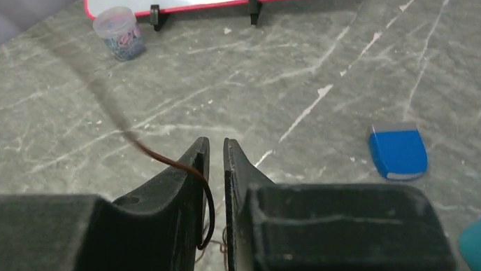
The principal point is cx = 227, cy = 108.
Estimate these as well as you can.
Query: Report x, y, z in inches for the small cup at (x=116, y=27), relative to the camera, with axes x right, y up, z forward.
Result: [-6.0, 4.4, 16.4]
